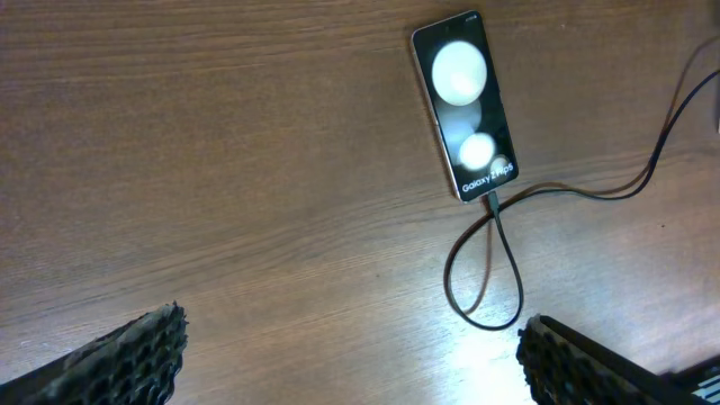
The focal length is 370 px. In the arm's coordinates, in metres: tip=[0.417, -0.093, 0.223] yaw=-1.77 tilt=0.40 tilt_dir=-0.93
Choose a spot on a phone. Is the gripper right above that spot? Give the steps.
Phone: pixel (451, 51)
Going straight down, the gripper lands at: (285, 200)
Error right in the picture: about 0.146 m
Error up in the picture: about 0.131 m
Picture right, in the arm's axes = (cos(yaw), sin(yaw)) = (cos(-1.77), sin(-1.77)) = (-0.198, -0.980)
Picture up, in the arm's axes = (-sin(yaw), cos(yaw)) = (0.980, -0.198)
Move = error right * picture right + error up * picture up = 0.146 * (-0.198, -0.980) + 0.131 * (0.980, -0.198) = (0.099, -0.169) m
New position = tip + move = (0.417, -0.093) + (0.099, -0.169) = (0.516, -0.262) m
Length of the move = sqrt(0.099^2 + (-0.169)^2) = 0.196 m
Lined up (within 0.02 m)? 0.196 >= 0.02, so no
